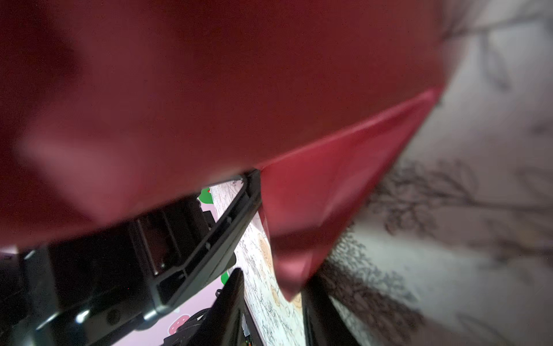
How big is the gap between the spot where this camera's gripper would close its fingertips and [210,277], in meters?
0.04

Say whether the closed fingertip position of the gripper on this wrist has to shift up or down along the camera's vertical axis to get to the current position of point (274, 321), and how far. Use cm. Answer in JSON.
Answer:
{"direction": "down", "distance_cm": 9.2}

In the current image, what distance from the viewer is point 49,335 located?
0.07 m

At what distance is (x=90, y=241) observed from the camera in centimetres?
9.2

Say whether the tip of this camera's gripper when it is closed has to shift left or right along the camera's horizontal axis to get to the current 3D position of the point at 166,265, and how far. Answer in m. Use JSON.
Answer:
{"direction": "left", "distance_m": 0.053}

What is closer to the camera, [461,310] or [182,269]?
[461,310]

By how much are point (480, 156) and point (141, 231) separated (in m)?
0.12

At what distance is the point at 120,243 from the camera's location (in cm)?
10.1

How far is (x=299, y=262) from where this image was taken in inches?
3.69

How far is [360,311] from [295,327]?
91mm

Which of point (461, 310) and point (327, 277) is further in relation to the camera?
point (327, 277)

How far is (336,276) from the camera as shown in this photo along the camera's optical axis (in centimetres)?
7.6

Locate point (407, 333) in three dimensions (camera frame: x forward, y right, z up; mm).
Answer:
(52, 36, -42)

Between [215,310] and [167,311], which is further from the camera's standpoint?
[167,311]

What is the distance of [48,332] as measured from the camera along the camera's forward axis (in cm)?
7.1

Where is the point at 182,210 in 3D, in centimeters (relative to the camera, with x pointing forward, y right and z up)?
(11.8, -5.5, -2.4)

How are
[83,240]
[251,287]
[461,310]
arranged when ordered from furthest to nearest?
[251,287]
[83,240]
[461,310]

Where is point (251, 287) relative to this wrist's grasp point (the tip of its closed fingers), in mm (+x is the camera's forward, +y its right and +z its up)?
(185, -31, -111)

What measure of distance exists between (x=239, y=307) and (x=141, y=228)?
0.06 metres

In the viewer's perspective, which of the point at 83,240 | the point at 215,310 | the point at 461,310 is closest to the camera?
the point at 461,310

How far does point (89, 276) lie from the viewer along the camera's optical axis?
0.286 feet

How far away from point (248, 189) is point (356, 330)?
0.07 m

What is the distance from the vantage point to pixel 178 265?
9.8 cm

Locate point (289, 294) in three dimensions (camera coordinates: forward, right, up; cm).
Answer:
(11.5, 0.9, -7.0)

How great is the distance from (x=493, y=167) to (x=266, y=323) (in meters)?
0.28

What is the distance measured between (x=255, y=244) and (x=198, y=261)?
100mm

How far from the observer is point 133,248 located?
0.329 feet
